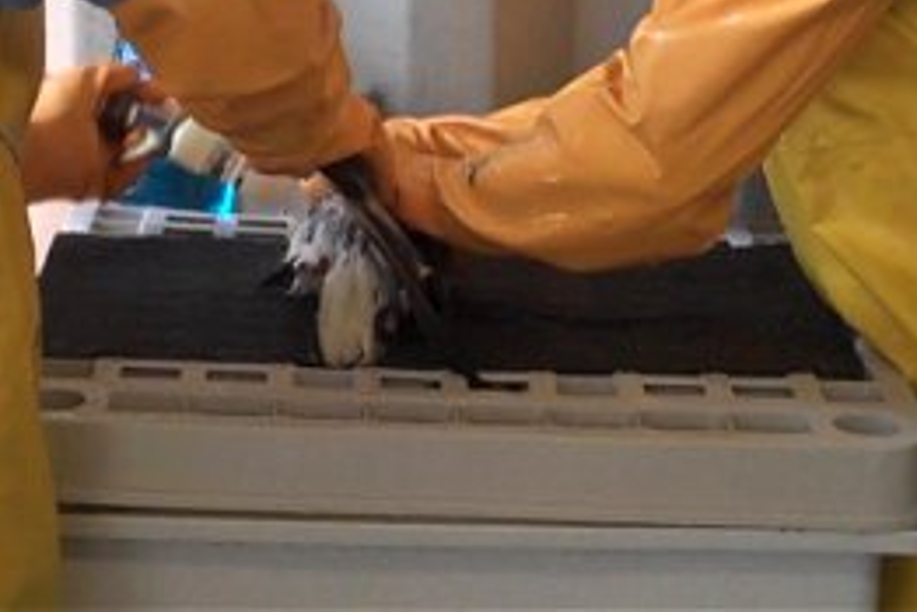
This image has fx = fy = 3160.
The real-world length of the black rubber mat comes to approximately 0.7 meters.
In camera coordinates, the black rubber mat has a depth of 3.0 meters.
